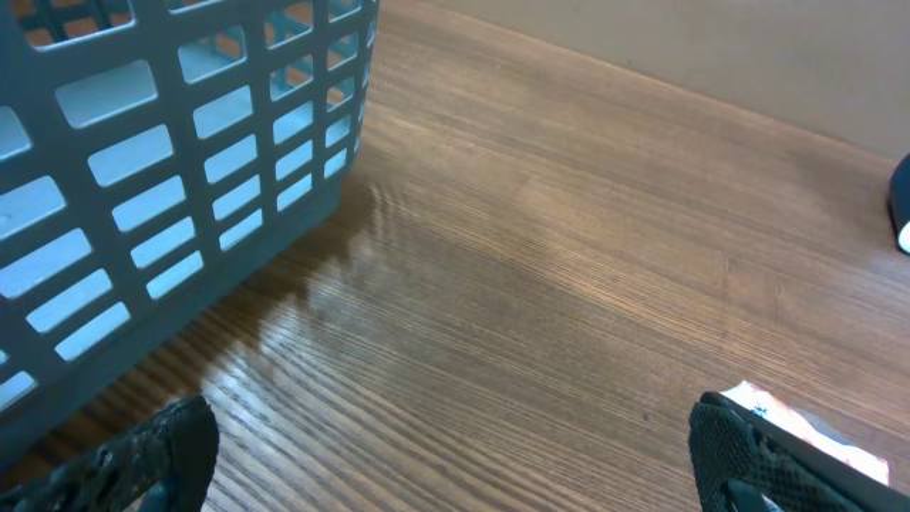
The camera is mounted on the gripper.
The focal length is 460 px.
The image puts the basket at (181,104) at a depth of 15.2 centimeters.
The side of the gripper that the basket is on is the left.
